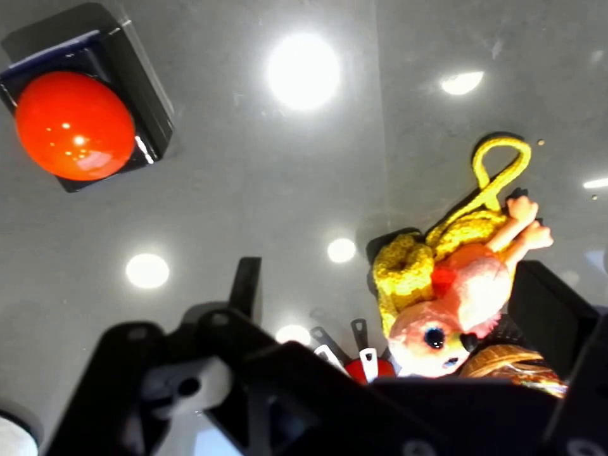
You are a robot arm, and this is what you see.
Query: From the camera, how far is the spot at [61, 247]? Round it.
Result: Its depth is about 20 inches.
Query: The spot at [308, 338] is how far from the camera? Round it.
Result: About 24 inches from the camera.
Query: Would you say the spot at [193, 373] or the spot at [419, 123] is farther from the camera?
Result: The spot at [419, 123] is deeper.
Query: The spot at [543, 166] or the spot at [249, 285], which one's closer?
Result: I'd say the spot at [249, 285].
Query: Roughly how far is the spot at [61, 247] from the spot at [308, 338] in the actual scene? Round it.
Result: Close to 13 inches.
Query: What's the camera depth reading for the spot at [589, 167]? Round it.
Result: It's about 21 inches away.
